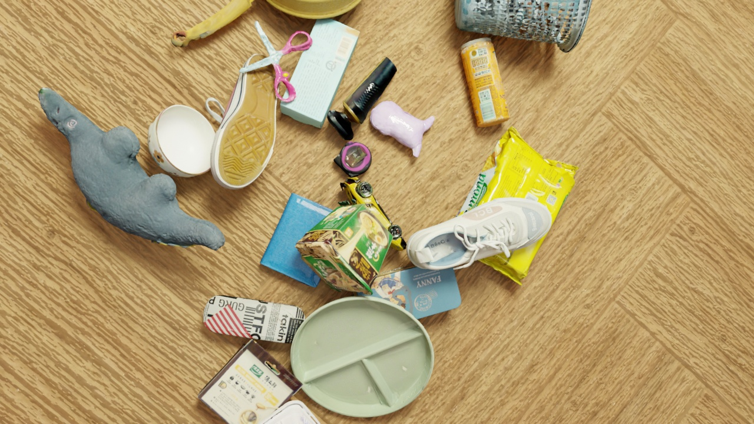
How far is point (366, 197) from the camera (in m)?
0.882
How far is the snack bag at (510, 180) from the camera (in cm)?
94.3
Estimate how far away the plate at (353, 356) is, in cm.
87.1
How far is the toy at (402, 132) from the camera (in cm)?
93.2
